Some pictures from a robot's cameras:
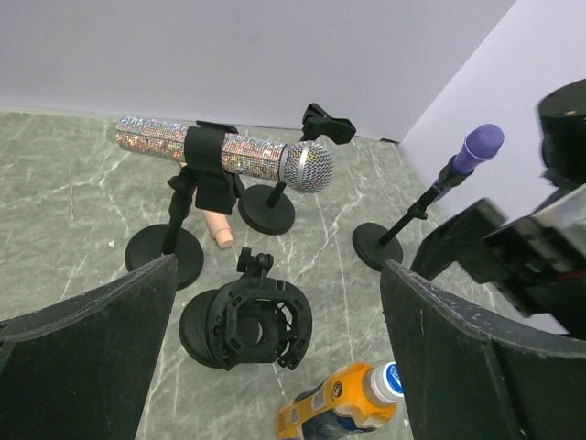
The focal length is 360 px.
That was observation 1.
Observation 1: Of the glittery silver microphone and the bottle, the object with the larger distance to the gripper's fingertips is the bottle.
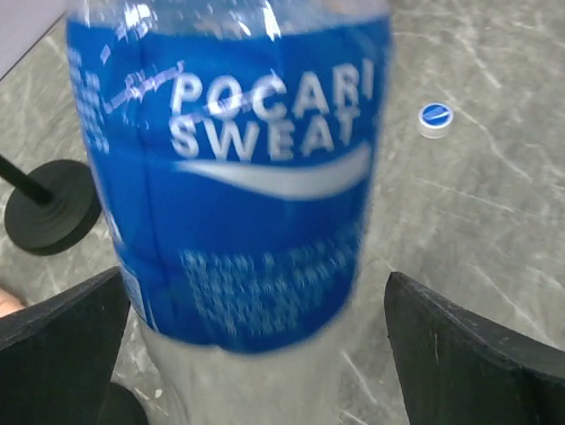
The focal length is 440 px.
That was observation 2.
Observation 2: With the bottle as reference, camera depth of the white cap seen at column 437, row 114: farther.
